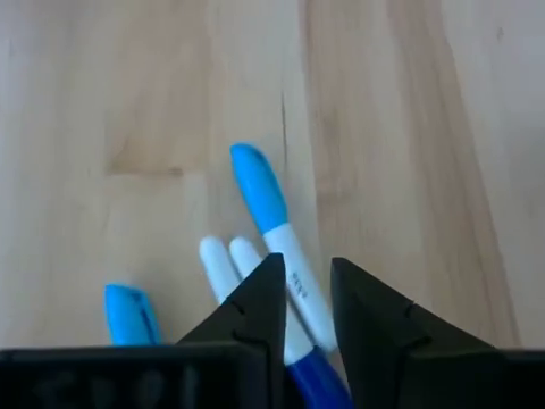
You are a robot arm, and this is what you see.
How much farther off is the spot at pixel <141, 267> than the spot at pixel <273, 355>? 7.9 cm
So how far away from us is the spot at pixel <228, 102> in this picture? 16.5 cm
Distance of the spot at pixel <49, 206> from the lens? 15.2 cm
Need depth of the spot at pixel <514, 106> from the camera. 16.9 cm
